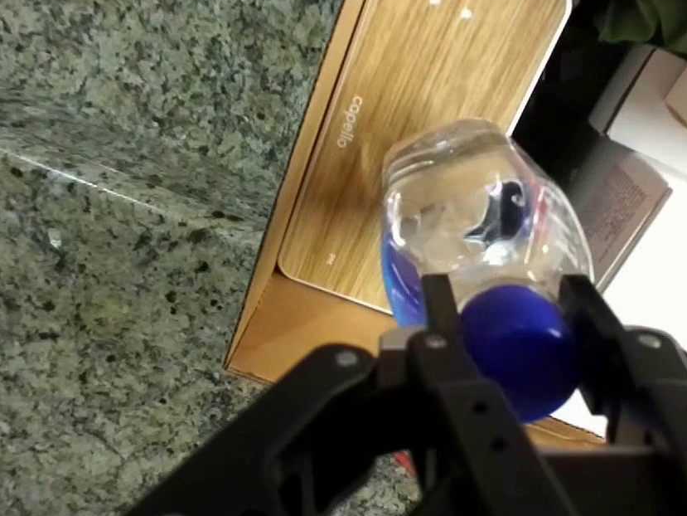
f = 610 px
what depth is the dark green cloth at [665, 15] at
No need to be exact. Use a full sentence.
The depth at the dark green cloth at [665, 15] is 30 cm.

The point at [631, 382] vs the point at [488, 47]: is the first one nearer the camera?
Yes

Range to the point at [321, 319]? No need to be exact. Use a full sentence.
The distance from the camera to the point at [321, 319] is 35 cm.

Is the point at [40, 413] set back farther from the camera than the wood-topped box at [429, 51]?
Yes

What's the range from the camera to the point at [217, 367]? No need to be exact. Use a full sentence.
The range from the camera to the point at [217, 367] is 47 cm.

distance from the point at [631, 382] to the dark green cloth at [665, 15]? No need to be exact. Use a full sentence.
The real-world distance between the point at [631, 382] and the dark green cloth at [665, 15] is approximately 26 cm.

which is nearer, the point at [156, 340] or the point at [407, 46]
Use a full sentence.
For the point at [156, 340] versus the point at [407, 46], closer to the camera is the point at [407, 46].

